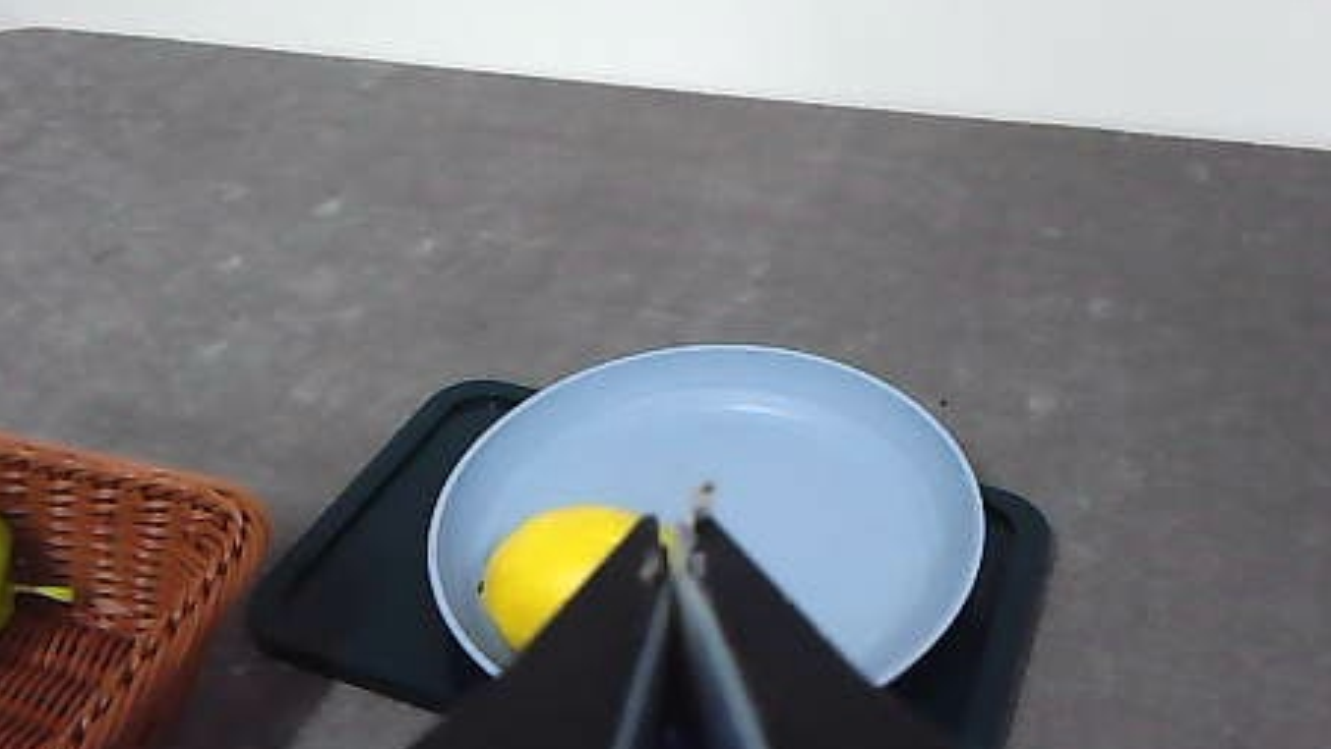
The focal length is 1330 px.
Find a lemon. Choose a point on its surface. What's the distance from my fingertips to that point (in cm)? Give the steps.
Where the fingertips would meet: at (686, 613), depth ≈ 12.3 cm
Lemon: at (550, 555), depth ≈ 42.5 cm
Forward = object depth − fingertip depth = 42.5 − 12.3 = 30.2 cm
Right of the fingertips ≈ -4.1 cm
Down from the fingertips ≈ 5.4 cm
Straight-line distance = √(forward² + right² + down²) = √(30.2² + (-4.1)² + 5.4²) = 31.0 cm
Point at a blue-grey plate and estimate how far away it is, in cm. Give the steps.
Position in the image: (845, 488)
Edge pixels: (439, 503), (981, 519)
Apparent span = √((981 − 439)² + (519 − 503)²) = 542 px
True span ≈ 19.6 cm
Depth = focal length × true span ÷ apparent span = 1330 × 19.6 ÷ 542 = 48.1 cm
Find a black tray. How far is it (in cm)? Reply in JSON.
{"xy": [346, 608], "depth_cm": 48.2}
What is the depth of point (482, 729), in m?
0.09
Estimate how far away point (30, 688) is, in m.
0.45
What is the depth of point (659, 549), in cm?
11.9
